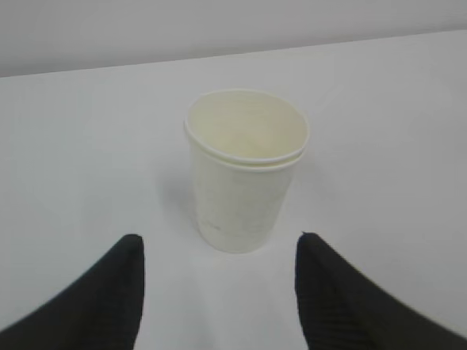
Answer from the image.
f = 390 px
<question>To grab the cup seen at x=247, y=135, do I steer left or right?</question>
<answer>right</answer>
<question>How far forward until the jaws are level with the cup, in inches? A rough figure will do.</question>
<answer>5</answer>
